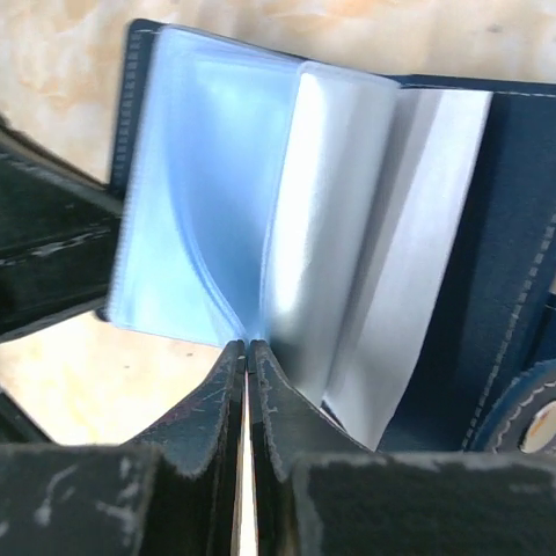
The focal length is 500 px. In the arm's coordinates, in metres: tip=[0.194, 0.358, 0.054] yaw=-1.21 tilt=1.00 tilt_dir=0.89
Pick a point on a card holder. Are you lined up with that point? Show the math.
Card holder: at (519, 348)
Spot straight below the gripper: (318, 333)
Gap right in the picture ≈ 0.067 m
Gap up in the picture ≈ 0.004 m
Picture right, in the arm's axes = (cos(yaw), sin(yaw)) = (cos(-1.21), sin(-1.21)) = (0.353, -0.936)
Picture up, in the arm's axes = (-sin(yaw), cos(yaw)) = (0.936, 0.353)
Move = gap right · picture right + gap up · picture up = 0.067 · (0.353, -0.936) + 0.004 · (0.936, 0.353) = (0.027, -0.061) m
New position = tip + move = (0.194, 0.358) + (0.027, -0.061) = (0.221, 0.297) m
Length of the move = √(0.027² + (-0.061)²) = 0.067 m
Lined up (within 0.02 m)? 0.067 ≥ 0.02, so no
